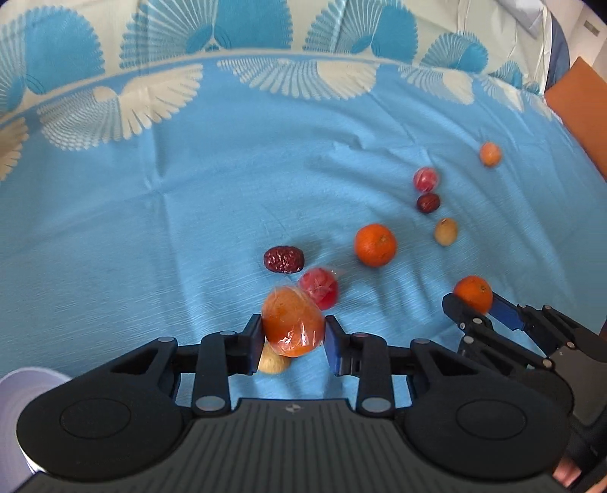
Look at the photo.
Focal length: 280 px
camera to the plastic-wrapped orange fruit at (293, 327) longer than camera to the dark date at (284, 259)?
no
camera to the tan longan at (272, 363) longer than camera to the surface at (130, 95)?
no
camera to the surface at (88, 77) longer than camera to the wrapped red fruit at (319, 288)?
yes
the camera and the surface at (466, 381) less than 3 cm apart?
no
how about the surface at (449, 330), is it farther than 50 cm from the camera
no
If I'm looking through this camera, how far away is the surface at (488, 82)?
about 0.532 m
